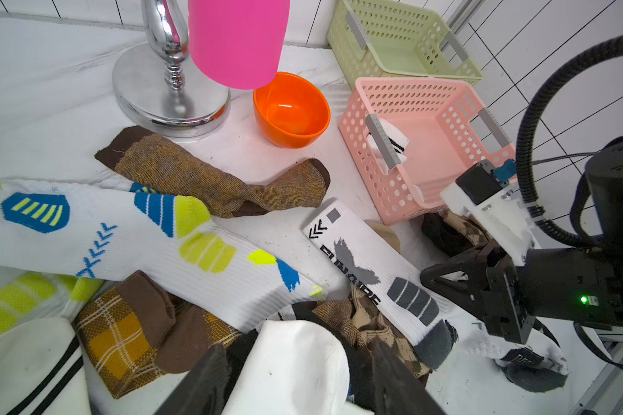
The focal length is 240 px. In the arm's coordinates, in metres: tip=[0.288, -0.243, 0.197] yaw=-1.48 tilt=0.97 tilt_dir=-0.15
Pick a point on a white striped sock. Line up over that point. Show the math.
White striped sock: at (289, 380)
Spot straight below the gripper: (237, 347)
Offset right in the picture ≈ 0.042 m
Offset up in the picture ≈ -0.023 m
Picture right, in the arm's axes = (cos(yaw), sin(yaw)) = (cos(-1.48), sin(-1.48)) = (0.091, -0.996)
Picture up, in the arm's axes = (-sin(yaw), cos(yaw)) = (0.996, 0.091)
Move = offset right × picture right + offset up × picture up = 0.042 × (0.091, -0.996) + (-0.023) × (0.996, 0.091) = (-0.019, -0.044) m
New position = tip + move = (0.288, -0.243) + (-0.019, -0.044) = (0.269, -0.287) m
Length of the move = √((-0.019)² + (-0.044)²) = 0.048 m
Lined up to begin with (within 0.02 m)? 0.048 ≥ 0.02, so no
